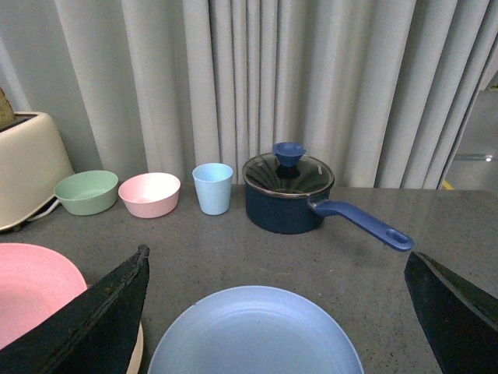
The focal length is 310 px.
The pink plate at [31, 288]: how far in front of the fingers, along the direction the hand points? No need to be exact.
=> about 197 mm
What move in the plane perpendicular to the gripper's axis makes the tool tip face the pink plate at [31, 288] head-on? No need to be exact.
=> 284 mm left, then 232 mm down
Robot self-check: advance 100 mm in gripper direction; still short of the light blue plate at [257, 335]? True or false?
=> true
What vertical offset, in the gripper frame, lies between the light blue plate at [257, 335] and the gripper's approach axis? No need to be exact.
=> 275 mm down
